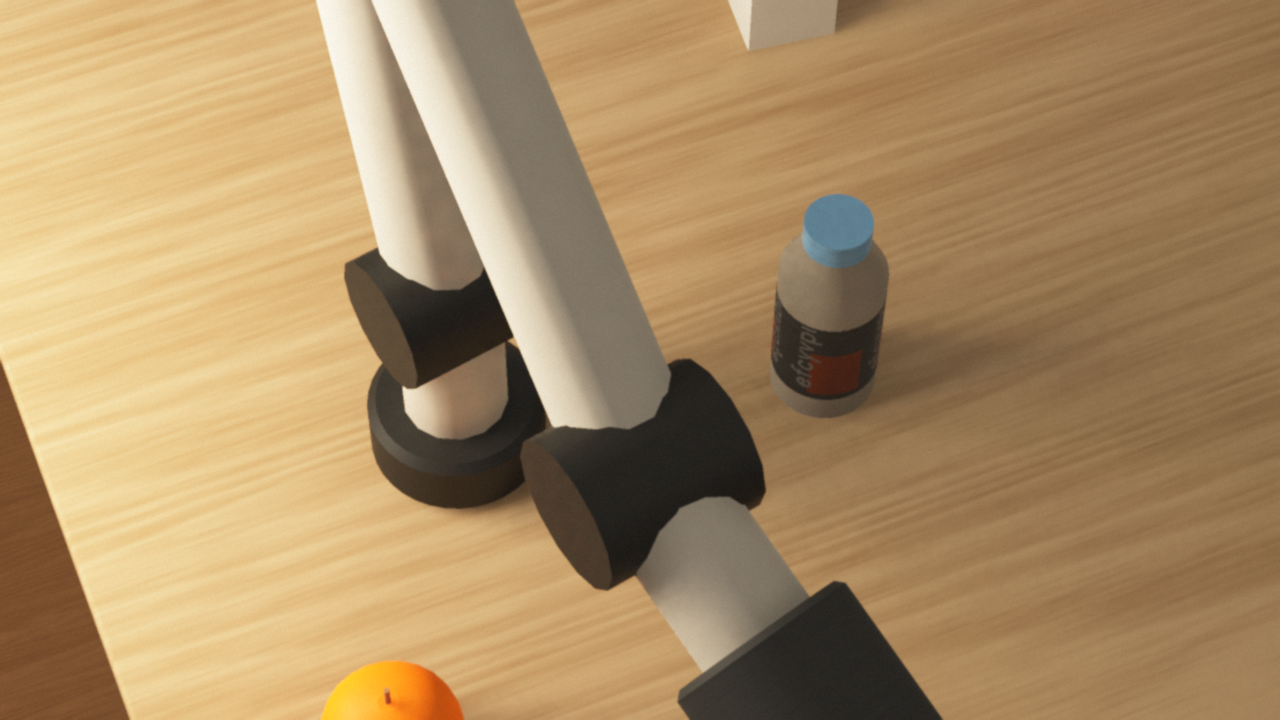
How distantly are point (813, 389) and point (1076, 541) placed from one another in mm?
134

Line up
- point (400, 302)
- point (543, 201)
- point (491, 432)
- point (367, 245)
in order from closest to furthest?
1. point (543, 201)
2. point (400, 302)
3. point (491, 432)
4. point (367, 245)

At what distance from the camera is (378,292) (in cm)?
115.6

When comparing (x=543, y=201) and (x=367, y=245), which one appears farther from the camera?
(x=367, y=245)

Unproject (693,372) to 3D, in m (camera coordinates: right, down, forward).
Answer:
(0.019, 0.004, 1.001)

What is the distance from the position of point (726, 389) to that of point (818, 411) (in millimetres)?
44

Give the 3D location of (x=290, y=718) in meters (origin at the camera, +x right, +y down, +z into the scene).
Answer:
(-0.148, 0.152, 1.201)

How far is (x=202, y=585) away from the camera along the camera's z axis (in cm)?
123.8

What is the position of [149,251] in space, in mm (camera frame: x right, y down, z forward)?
(-232, -51, 1341)

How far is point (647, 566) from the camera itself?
99.0 cm

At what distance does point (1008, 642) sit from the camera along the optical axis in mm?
1225

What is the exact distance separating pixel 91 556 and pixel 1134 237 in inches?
20.02

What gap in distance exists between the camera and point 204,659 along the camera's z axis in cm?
121.7

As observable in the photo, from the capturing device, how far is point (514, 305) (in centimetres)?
99.0

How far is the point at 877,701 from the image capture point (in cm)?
96.7

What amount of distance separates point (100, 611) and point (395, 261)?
215mm

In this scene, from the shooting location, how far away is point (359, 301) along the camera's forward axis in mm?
1189

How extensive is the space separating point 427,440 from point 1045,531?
276 mm

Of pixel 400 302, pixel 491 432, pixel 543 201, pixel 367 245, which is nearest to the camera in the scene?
pixel 543 201

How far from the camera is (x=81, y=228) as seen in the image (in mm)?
1348

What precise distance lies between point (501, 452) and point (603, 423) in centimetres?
25.7

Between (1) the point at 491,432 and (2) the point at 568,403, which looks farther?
(1) the point at 491,432

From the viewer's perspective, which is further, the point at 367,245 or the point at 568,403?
the point at 367,245
